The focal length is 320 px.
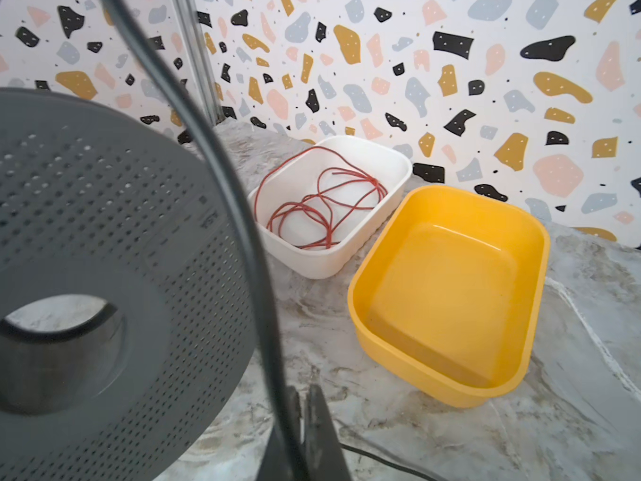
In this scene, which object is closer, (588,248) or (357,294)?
(357,294)

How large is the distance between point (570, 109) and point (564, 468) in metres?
0.366

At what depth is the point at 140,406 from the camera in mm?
164

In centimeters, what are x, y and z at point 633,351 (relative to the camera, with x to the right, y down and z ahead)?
(32.1, 10.5, 35.6)

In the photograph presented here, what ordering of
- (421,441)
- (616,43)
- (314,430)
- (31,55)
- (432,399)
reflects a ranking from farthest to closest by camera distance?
(31,55), (616,43), (432,399), (421,441), (314,430)

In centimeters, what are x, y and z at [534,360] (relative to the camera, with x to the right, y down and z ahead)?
(22.1, 11.5, 35.3)

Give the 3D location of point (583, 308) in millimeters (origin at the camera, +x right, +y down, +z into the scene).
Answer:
(299, 71, 389)

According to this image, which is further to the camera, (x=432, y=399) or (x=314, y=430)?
(x=432, y=399)

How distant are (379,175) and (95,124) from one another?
0.465 m

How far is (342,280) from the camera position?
1.388ft

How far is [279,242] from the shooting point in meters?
0.385

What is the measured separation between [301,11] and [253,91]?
0.676 ft

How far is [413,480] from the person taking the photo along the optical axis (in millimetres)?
289

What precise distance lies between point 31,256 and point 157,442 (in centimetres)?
12.0

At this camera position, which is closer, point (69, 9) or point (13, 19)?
point (13, 19)

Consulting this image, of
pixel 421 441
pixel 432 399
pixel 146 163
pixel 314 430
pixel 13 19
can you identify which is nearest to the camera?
pixel 314 430

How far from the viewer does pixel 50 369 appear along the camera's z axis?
0.156 metres

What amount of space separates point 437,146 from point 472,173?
0.226 ft

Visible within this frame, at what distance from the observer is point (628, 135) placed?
39.4cm

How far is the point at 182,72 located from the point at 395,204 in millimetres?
549

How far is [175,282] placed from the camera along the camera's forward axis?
15.2 centimetres

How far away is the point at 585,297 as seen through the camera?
1.308ft

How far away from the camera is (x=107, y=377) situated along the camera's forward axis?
15.3cm
